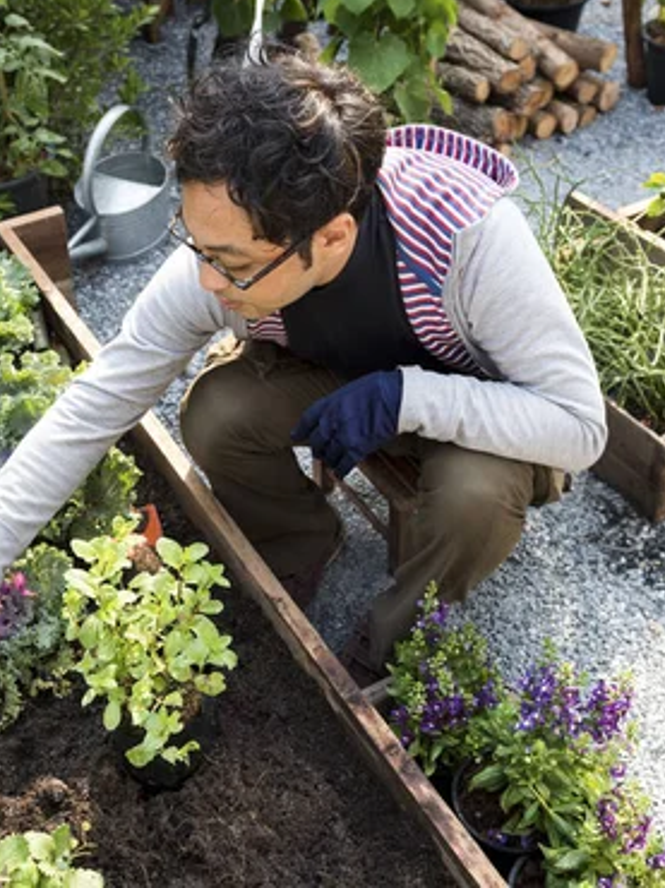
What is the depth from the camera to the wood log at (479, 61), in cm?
402.7
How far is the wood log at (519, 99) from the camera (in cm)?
404.7
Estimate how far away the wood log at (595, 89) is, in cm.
422.3
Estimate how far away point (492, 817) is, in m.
1.888
